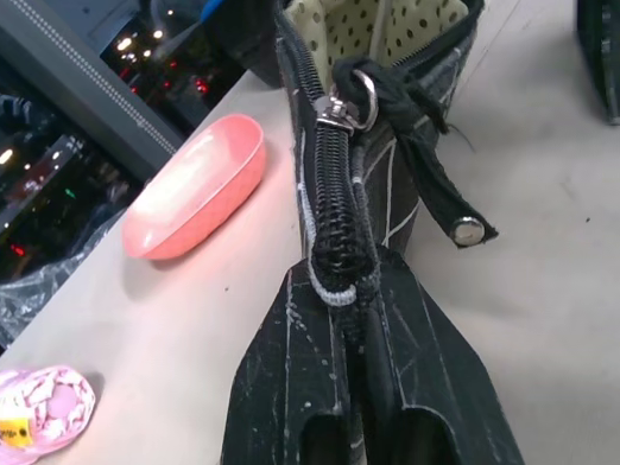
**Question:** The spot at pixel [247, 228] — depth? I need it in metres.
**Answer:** 0.339 m

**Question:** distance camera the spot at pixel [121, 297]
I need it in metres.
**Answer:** 0.393 m

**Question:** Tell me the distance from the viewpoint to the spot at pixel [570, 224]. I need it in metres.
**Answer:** 0.176 m

